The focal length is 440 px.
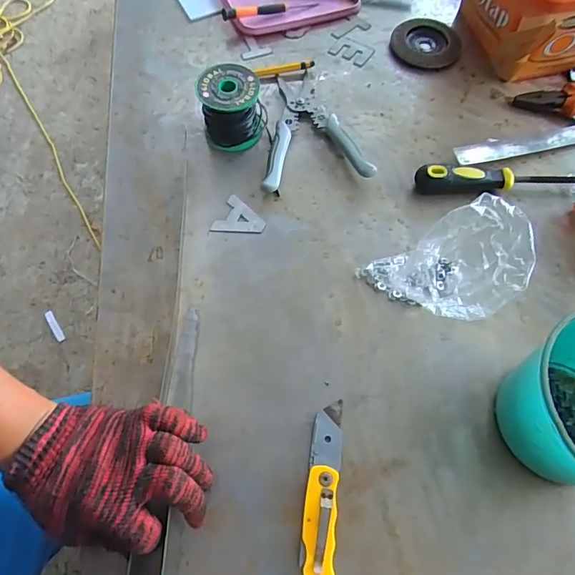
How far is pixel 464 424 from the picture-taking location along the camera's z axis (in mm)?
405

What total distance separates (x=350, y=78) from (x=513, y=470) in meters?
0.499

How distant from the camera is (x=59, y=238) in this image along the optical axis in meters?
1.346

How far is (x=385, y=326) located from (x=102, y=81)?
1674mm

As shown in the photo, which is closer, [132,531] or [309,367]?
[132,531]

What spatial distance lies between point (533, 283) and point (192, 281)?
0.356 meters

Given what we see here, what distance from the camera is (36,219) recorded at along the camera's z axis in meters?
1.377

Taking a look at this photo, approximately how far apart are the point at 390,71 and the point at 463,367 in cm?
40.8

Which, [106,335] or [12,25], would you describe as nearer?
[106,335]

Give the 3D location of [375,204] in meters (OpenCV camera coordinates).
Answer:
(0.101, -0.095, 0.508)

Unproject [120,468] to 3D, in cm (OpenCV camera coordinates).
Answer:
(-12.5, 13.5, 33.2)

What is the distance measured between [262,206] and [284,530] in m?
0.325

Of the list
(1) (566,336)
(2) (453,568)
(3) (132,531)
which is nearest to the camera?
(3) (132,531)

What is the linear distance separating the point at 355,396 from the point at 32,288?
3.884ft

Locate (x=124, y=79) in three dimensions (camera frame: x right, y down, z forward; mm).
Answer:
(-221, -282, 602)

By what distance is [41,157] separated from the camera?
1.506 metres

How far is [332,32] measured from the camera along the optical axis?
63.6 cm

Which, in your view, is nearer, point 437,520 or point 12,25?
point 437,520

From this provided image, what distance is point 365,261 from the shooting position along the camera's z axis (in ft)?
1.558

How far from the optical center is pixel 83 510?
1.053 ft

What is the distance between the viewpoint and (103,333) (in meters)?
0.439

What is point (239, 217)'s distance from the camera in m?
0.496

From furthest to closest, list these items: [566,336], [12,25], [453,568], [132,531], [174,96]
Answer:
[12,25]
[174,96]
[566,336]
[453,568]
[132,531]
